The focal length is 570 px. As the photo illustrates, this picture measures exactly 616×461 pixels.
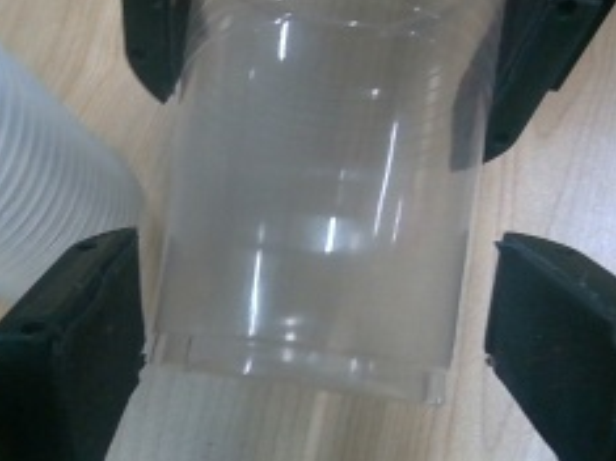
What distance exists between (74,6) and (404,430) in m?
0.233

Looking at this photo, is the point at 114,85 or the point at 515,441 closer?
the point at 515,441

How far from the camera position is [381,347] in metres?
0.096

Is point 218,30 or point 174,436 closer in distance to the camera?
point 218,30

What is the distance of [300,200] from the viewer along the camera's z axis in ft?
0.313

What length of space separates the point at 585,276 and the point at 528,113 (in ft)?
0.116

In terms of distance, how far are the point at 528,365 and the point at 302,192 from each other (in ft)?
0.150

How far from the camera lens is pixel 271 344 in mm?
93

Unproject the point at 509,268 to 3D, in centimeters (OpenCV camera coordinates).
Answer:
(3.4, 0.6, 9.8)

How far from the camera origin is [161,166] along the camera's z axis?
8.93 inches

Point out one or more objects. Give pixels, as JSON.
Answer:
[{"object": "clear cup", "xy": [326, 184]}]

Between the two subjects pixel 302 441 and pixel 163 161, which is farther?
pixel 163 161

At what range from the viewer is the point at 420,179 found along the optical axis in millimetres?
99

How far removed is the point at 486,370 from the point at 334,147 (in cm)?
11.9

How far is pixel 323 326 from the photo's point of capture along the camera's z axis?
94mm

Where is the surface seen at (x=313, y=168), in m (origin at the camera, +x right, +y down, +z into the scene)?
(0.001, -0.010, 0.095)

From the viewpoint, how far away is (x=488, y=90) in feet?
0.351

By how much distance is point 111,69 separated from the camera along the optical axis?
0.805 ft
